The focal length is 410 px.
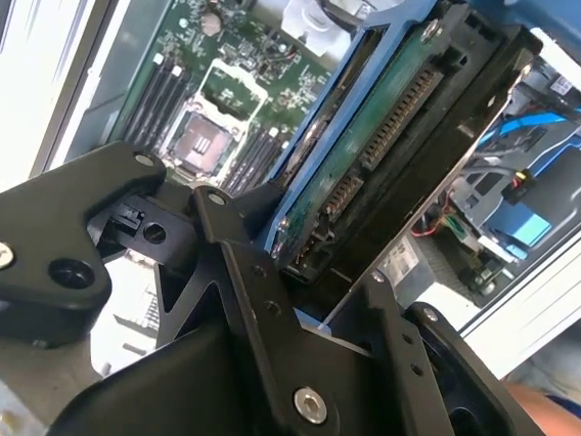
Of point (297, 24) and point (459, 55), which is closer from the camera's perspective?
point (459, 55)

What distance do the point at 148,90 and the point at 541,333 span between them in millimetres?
484

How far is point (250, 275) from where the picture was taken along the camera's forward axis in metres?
0.086

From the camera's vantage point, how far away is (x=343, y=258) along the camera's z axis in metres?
0.116

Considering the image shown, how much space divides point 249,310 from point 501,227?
0.369 m

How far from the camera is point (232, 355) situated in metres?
0.075

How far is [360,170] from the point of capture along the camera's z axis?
0.110 meters

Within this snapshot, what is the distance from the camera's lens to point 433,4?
0.104 m

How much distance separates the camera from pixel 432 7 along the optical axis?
4.12 inches

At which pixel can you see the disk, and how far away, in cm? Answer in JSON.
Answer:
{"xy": [390, 136], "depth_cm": 10.5}

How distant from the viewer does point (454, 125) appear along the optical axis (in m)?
0.100

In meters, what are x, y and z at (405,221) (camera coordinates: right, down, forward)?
(0.031, 0.001, 0.110)

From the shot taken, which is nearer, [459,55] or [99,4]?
[459,55]

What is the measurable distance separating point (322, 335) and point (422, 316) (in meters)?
0.039

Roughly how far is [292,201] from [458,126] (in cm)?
5.4

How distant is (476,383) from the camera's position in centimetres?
10.0

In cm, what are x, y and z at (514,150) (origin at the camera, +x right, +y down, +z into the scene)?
(20.3, -6.1, 36.9)

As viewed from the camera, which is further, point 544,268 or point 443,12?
point 544,268
